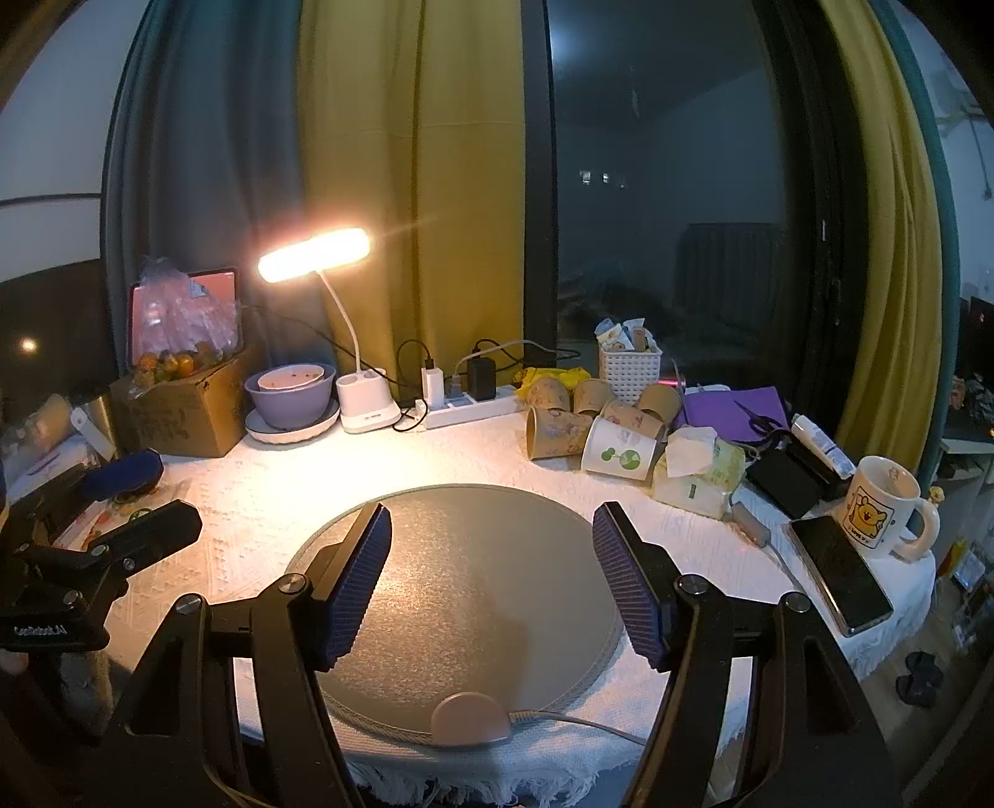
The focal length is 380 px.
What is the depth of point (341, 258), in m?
0.46
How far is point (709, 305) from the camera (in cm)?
82.1
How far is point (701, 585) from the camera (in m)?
0.07
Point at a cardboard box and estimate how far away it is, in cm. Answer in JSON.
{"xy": [194, 416], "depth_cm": 45.8}
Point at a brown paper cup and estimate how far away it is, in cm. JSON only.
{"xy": [553, 433], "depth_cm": 48.7}
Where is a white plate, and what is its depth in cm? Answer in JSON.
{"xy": [260, 430], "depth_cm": 54.9}
